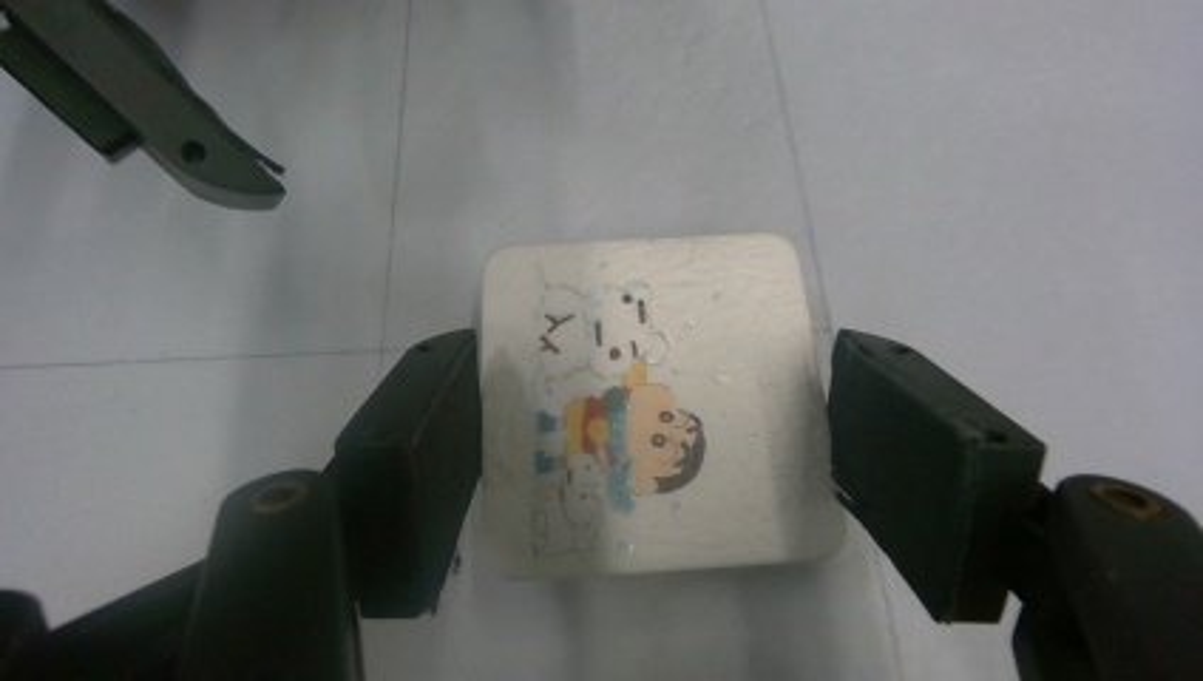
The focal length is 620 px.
Width-wise, the square white cartoon-printed coaster at pixel (656,446) comes in at 4.8cm.
The camera is separated from the square white cartoon-printed coaster at pixel (656,446) by 8.6cm.
